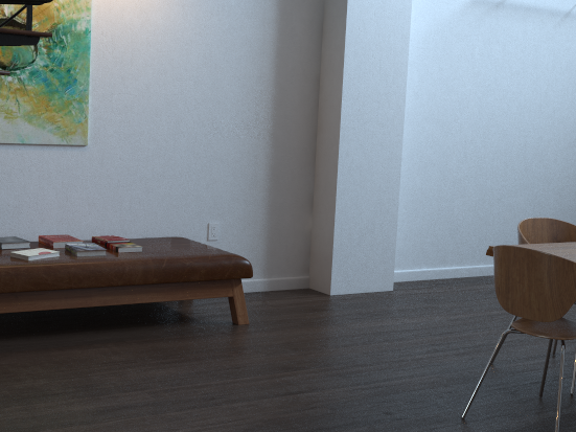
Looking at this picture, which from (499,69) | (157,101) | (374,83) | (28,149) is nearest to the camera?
(28,149)

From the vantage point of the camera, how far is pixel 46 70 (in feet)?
19.4

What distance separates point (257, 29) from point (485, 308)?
2.62 metres

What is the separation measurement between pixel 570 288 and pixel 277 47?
3538 mm

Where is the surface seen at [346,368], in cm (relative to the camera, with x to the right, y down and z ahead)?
(31, 82, 499)

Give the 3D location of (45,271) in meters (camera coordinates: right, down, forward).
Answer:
(-1.34, 0.31, 5.14)

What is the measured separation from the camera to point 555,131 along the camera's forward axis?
8.47m

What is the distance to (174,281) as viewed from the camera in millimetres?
5561

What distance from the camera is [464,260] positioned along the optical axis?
806 cm

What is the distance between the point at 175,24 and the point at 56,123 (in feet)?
3.53

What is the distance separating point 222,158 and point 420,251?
6.78 feet

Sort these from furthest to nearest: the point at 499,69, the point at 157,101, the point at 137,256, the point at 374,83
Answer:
1. the point at 499,69
2. the point at 374,83
3. the point at 157,101
4. the point at 137,256

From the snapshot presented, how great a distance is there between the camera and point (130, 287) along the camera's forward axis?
18.0ft

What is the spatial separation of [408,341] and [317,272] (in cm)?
157

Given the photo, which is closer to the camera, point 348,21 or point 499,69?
point 348,21

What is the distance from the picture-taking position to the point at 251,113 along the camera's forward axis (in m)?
6.75

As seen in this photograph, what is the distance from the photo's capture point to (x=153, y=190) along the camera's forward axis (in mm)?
6414

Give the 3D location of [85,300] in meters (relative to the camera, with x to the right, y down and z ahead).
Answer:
(-1.16, 0.49, 5.33)

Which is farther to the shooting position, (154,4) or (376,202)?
(376,202)

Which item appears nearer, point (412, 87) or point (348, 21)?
point (348, 21)

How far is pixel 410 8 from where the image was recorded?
23.1ft

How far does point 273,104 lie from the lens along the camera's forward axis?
6.84 meters

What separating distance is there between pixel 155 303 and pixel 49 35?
7.88 feet
